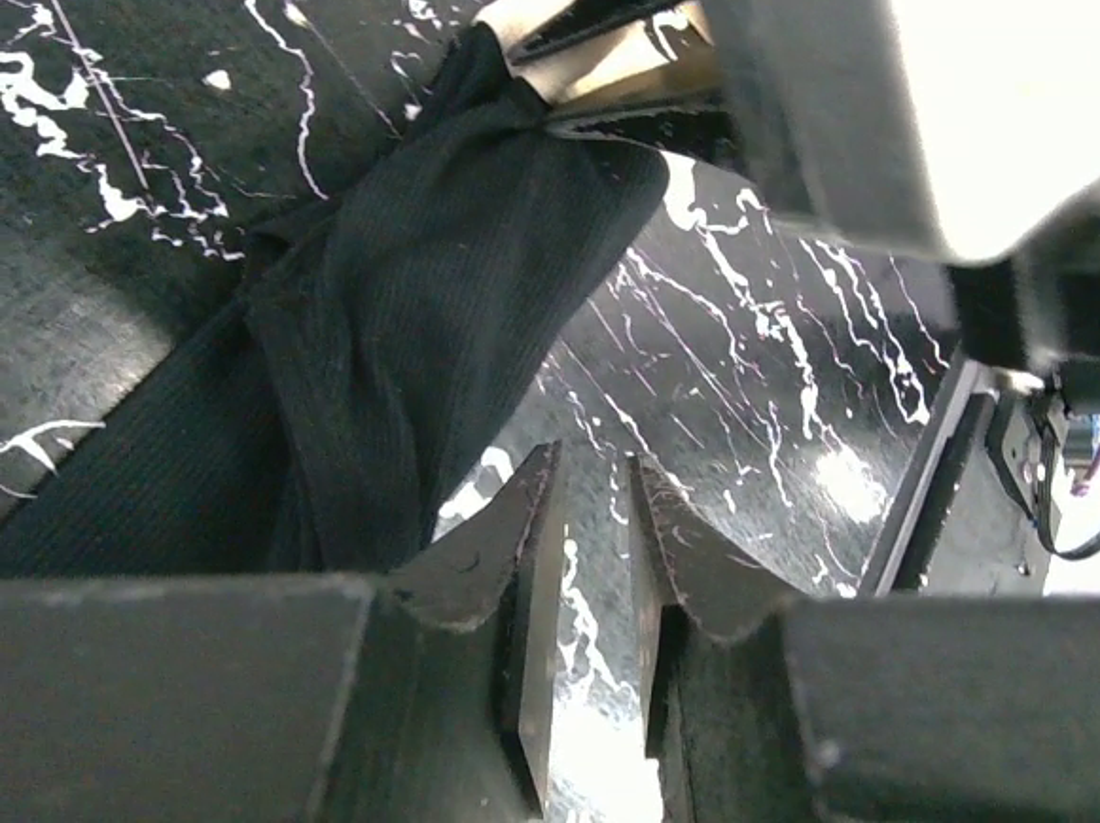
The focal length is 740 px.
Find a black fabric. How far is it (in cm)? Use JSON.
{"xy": [300, 439], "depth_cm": 14.6}
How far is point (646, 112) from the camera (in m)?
0.169
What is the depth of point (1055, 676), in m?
0.032
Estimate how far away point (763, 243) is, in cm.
29.1
